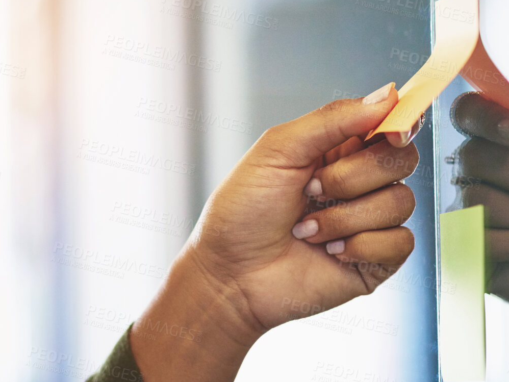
<question>Say how far the green sticky note near column 463, row 296 is from the orange sticky note near column 456, row 62. (Unit: centimetres)</question>
<answer>10.6cm</answer>
<question>Whats the length of the green sticky note near column 463, row 296
(Unit: centimetres)</question>
<answer>7.7cm</answer>
